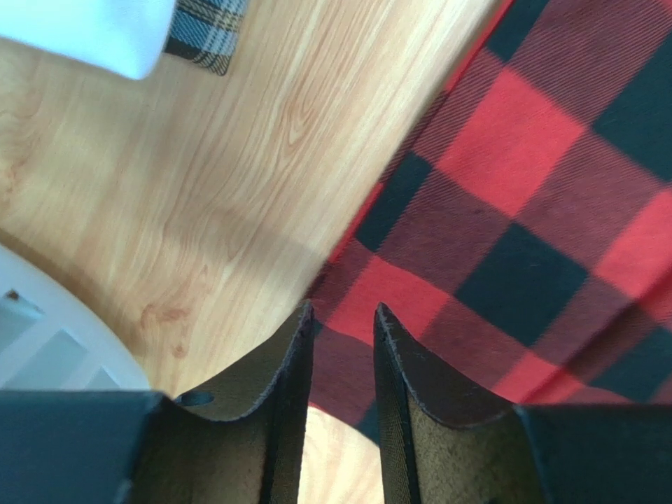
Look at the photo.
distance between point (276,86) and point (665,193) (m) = 0.145
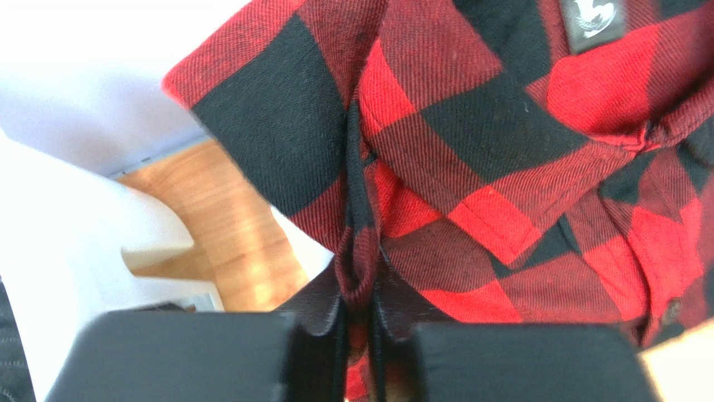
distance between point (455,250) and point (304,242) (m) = 0.138
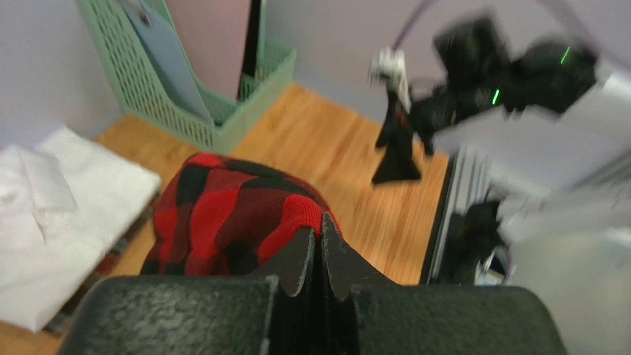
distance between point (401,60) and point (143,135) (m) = 0.554
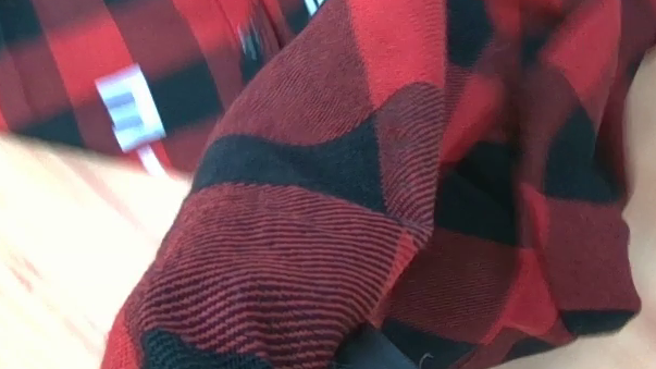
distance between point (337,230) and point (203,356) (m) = 0.028
